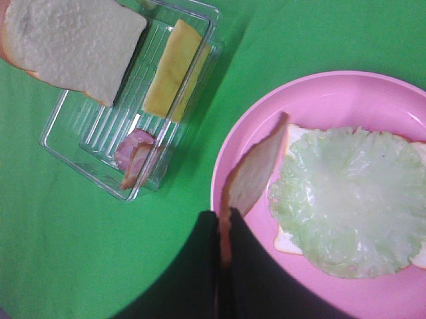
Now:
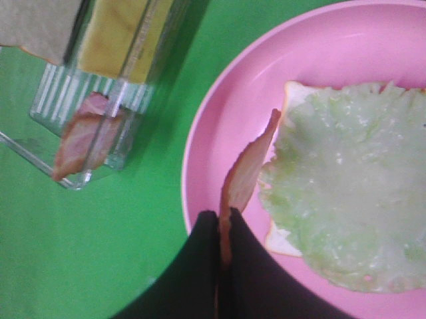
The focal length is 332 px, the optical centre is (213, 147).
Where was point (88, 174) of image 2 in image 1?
[137, 190]
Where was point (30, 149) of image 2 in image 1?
[86, 171]
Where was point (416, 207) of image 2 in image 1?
[381, 214]
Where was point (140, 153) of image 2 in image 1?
[172, 177]
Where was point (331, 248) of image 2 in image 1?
[322, 246]
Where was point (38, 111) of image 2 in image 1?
[87, 142]
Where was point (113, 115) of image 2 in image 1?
[159, 145]
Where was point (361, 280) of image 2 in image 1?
[344, 269]
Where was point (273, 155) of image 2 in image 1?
[279, 177]
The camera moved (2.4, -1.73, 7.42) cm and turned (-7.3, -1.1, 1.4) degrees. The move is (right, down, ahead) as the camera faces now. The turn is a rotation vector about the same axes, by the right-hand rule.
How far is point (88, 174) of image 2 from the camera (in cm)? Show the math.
Match in image 1: (137, 190)
Lens distortion: small
Corrected for the turn = (137, 190) rotated by (7.3, 1.1, -1.4) degrees = (145, 149)
Shift in x = 145 - 88 = 57 px
Pixels from centre = 145 - 213 = -68 px
Depth = (focal length * move right - pixels from centre * move ahead) / shift = (332 * 2.4 - (-68) * 7.42) / 57 = (796.8 - (-504.56)) / 57 = 1301.36 / 57 = 22.8 cm
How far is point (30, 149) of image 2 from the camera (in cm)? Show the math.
Match in image 1: (86, 171)
Lens distortion: small
Corrected for the turn = (86, 171) rotated by (7.3, 1.1, -1.4) degrees = (94, 132)
Shift in x = 94 - 30 = 64 px
Pixels from centre = 94 - 213 = -119 px
Depth = (focal length * move right - pixels from centre * move ahead) / shift = (332 * 2.4 - (-119) * 7.42) / 64 = (796.8 - (-882.98)) / 64 = 1679.78 / 64 = 26.2 cm
